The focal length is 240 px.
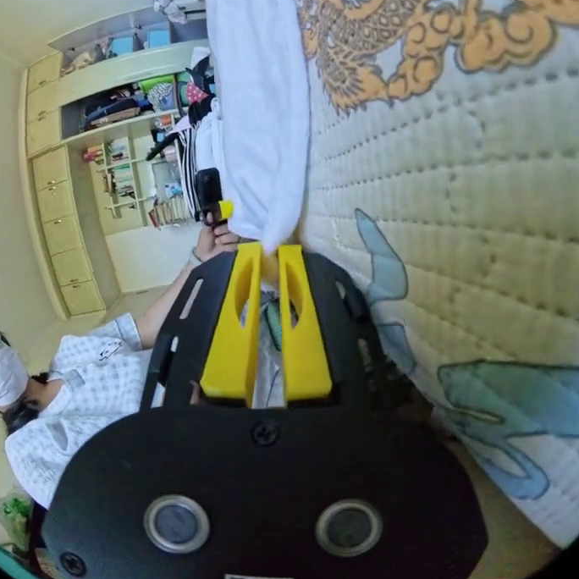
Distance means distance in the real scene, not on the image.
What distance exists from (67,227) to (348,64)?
333.1 centimetres

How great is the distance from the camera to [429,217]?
0.050 metres

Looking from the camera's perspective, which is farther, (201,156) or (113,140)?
(113,140)

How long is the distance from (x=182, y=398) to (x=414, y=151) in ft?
0.285

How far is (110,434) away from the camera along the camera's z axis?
0.042m

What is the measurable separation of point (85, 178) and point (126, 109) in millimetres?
1119

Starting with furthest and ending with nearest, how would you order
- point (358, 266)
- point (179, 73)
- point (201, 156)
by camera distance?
point (179, 73) → point (201, 156) → point (358, 266)

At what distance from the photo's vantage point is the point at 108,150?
2.040m

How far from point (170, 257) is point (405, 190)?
336.8 cm

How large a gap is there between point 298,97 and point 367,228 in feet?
0.238

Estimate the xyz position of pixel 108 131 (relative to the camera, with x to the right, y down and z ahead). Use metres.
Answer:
(-1.969, -1.663, 1.715)

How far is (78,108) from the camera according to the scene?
5.038 ft

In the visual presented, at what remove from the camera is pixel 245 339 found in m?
0.075

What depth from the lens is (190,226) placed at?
2758 millimetres

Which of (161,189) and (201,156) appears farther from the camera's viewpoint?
(161,189)

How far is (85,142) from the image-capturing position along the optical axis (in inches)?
67.97

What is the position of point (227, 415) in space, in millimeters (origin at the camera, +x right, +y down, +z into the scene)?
(-14, 30, 52)

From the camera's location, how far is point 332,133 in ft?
0.257

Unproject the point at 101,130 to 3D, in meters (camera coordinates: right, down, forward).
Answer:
(-1.993, -1.619, 1.619)

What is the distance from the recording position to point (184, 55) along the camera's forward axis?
1.508 meters

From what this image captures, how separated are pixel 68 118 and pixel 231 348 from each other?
3.396 metres

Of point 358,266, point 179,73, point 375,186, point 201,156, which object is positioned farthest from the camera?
point 179,73

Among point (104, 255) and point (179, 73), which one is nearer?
point (179, 73)
